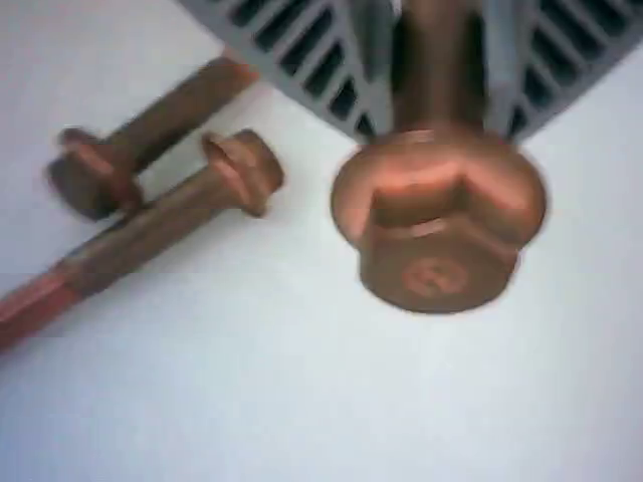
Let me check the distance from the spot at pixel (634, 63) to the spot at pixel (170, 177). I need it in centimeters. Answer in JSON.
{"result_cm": 21.2}
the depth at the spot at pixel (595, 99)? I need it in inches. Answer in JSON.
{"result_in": 7.2}
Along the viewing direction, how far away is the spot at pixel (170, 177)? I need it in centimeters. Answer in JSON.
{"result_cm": 23.5}
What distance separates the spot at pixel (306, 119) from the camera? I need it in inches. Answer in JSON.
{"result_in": 8.2}
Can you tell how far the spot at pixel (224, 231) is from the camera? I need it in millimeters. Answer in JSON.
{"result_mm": 238}
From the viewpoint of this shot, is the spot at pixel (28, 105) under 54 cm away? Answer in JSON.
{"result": true}
